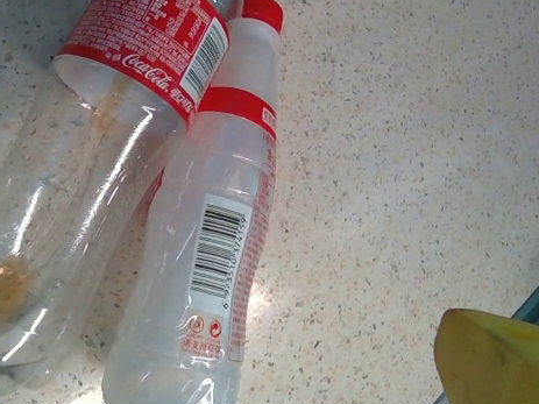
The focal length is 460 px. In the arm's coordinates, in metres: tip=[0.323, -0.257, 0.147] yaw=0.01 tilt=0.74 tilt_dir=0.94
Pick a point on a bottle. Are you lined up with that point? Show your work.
Bottle: pixel (171, 378)
Where the gripper would land if lowered straight down: (75, 264)
Offset right in the picture ≈ 0.026 m
Offset up in the picture ≈ -0.037 m
Picture right, in the arm's axes = (cos(yaw), sin(yaw)) = (cos(0.01), sin(0.01)) = (1.000, 0.010)
Picture up, in the arm's axes = (-sin(yaw), cos(yaw)) = (-0.010, 1.000)
Move = offset right × picture right + offset up × picture up = 0.026 × (1.000, 0.010) + (-0.037) × (-0.010, 1.000) = (0.026, -0.037) m
Target = tip + move = (0.323, -0.257) + (0.026, -0.037) = (0.349, -0.294) m
Length of the move = √(0.026² + (-0.037)²) = 0.045 m
Lined up (within 0.02 m)? 0.045 ≥ 0.02, so no
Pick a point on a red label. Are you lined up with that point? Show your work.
Red label: pixel (148, 26)
Where the gripper would land if lowered straight down: (75, 264)
Offset right in the picture ≈ 0.011 m
Offset up in the picture ≈ 0.094 m
Picture right, in the arm's axes = (cos(yaw), sin(yaw)) = (cos(0.01), sin(0.01)) = (1.000, 0.010)
Picture up, in the arm's axes = (-sin(yaw), cos(yaw)) = (-0.010, 1.000)
Move = offset right × picture right + offset up × picture up = 0.011 × (1.000, 0.010) + 0.094 × (-0.010, 1.000) = (0.010, 0.094) m
Target = tip + move = (0.323, -0.257) + (0.010, 0.094) = (0.333, -0.163) m
Length of the move = √(0.010² + 0.094²) = 0.095 m
Lined up (within 0.02 m)? 0.095 ≥ 0.02, so no
